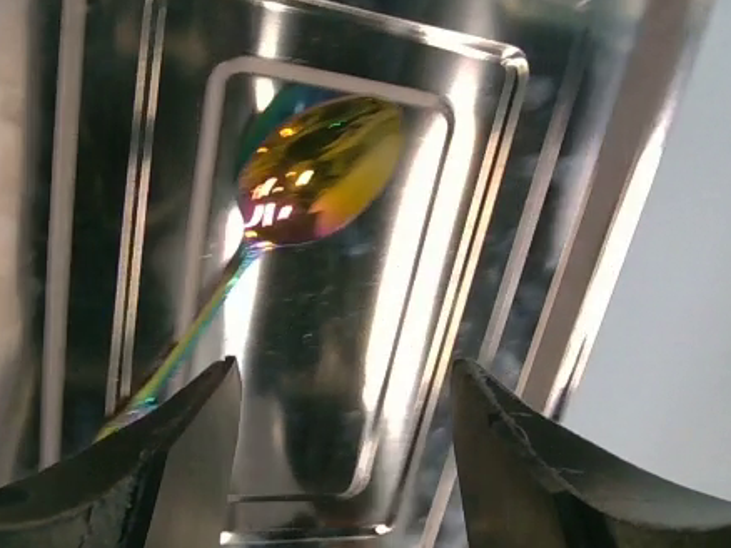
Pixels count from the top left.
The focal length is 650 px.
**Question:** does the spoon at (316, 191) sit further than 49 centimeters away from the lens
Format: JSON
**Answer:** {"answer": false}

**Question:** does the spot at (424, 542) sit further than 53 centimeters away from the lens
Format: JSON
**Answer:** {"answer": false}

**Question:** does the spot at (685, 248) sit further than 49 centimeters away from the lens
Format: JSON
**Answer:** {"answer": false}

